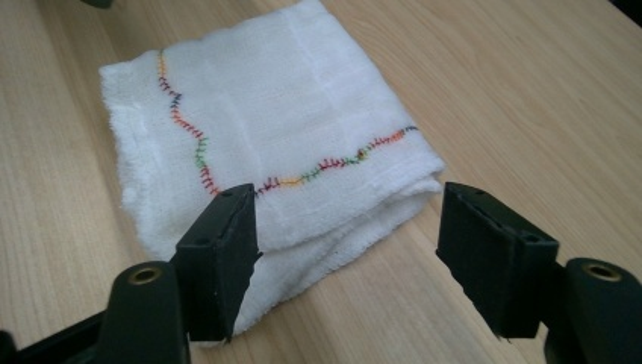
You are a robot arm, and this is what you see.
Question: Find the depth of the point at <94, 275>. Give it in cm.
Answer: 13.4 cm

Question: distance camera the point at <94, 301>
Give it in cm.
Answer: 12.9 cm

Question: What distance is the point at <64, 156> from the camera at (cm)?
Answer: 15.3 cm

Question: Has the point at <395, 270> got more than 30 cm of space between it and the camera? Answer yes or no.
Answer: No

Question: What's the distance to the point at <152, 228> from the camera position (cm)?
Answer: 12.2 cm

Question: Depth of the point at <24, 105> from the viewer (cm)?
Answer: 16.1 cm

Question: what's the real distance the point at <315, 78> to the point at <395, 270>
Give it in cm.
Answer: 10.5 cm

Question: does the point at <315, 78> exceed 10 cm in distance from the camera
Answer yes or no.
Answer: Yes

